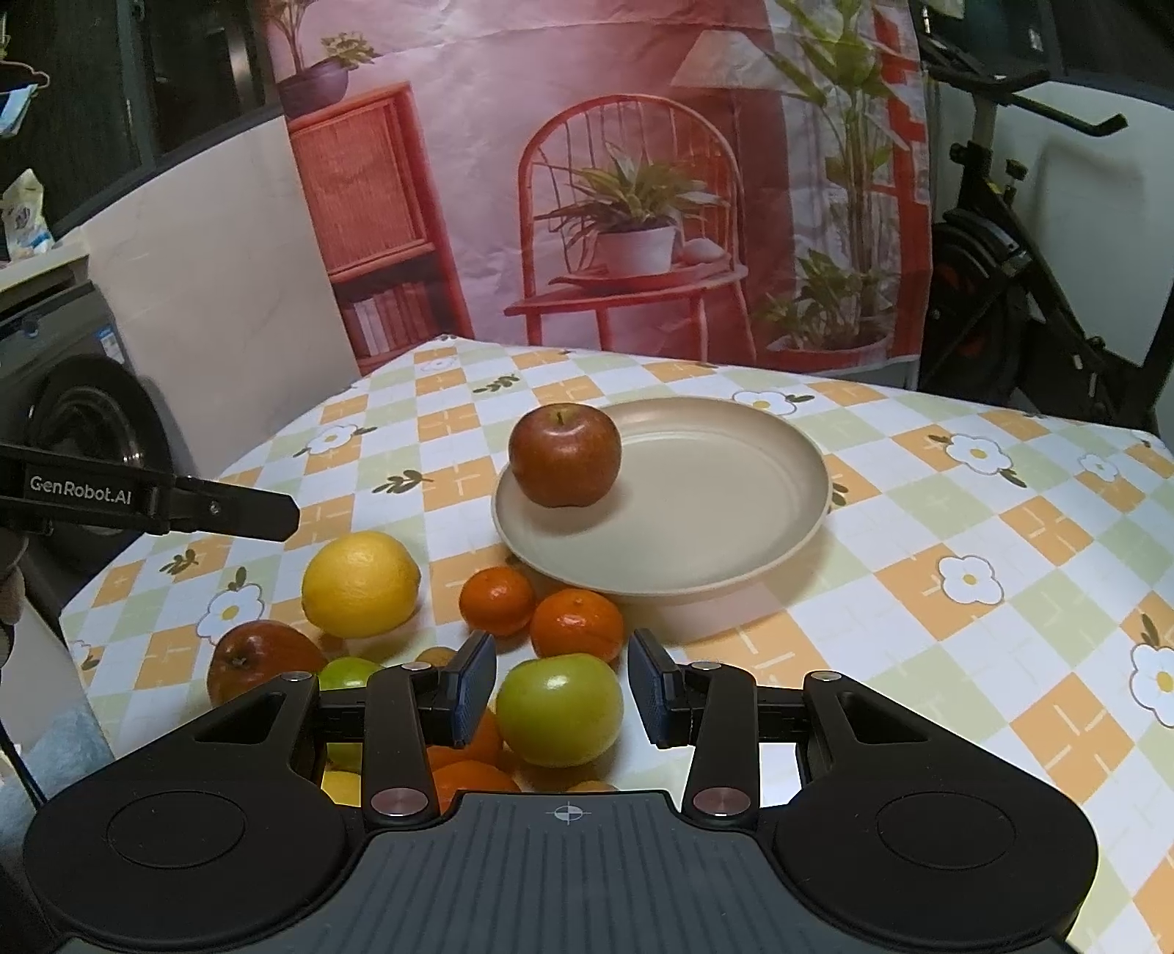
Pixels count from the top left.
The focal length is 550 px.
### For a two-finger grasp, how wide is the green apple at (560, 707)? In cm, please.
Looks like 4.6 cm.

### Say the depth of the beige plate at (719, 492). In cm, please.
The depth is 32.1 cm.

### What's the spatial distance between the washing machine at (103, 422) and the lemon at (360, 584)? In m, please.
Looks like 1.168 m.

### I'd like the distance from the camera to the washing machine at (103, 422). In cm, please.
Estimated at 90.1 cm.

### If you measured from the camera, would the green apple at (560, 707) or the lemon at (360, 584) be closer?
The green apple, it seems.

